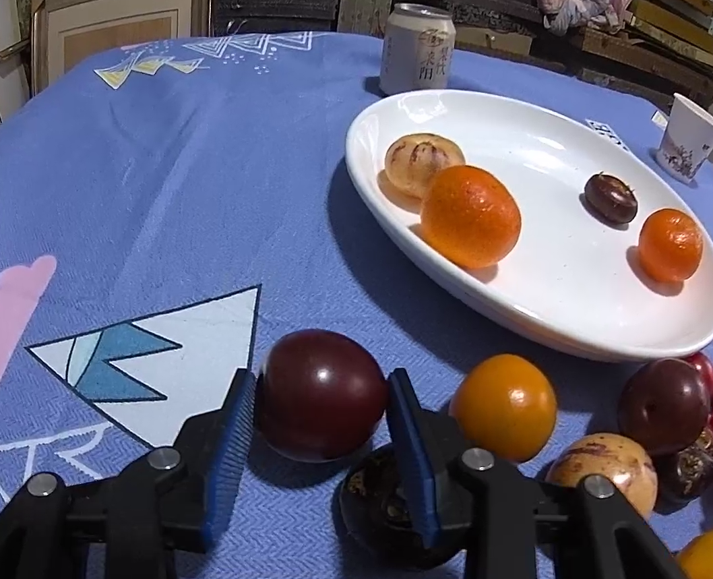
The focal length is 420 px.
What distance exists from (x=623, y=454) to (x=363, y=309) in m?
0.122

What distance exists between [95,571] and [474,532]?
0.112 meters

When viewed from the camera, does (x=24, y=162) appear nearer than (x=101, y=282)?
No

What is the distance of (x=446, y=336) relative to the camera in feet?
0.579

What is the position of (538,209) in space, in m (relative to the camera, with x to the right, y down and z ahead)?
(0.118, -0.050, 0.246)

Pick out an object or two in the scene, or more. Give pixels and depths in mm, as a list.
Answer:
- white plate (562, 267): 209 mm
- dark purple plum (321, 395): 103 mm

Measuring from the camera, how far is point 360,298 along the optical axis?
18.5 cm

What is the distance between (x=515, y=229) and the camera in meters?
0.174

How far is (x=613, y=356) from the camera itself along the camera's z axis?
0.443ft

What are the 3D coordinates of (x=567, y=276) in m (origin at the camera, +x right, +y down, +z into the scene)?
(0.115, -0.006, 0.204)

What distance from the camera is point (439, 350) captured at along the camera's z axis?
171mm

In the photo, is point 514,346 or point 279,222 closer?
point 514,346

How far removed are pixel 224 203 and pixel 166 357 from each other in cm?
10.4

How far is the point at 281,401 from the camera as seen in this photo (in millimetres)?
104

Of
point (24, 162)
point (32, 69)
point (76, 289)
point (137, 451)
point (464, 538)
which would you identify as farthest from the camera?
point (32, 69)

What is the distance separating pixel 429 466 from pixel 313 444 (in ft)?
0.125

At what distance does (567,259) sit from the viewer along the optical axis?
214 mm

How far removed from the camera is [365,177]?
7.39 inches
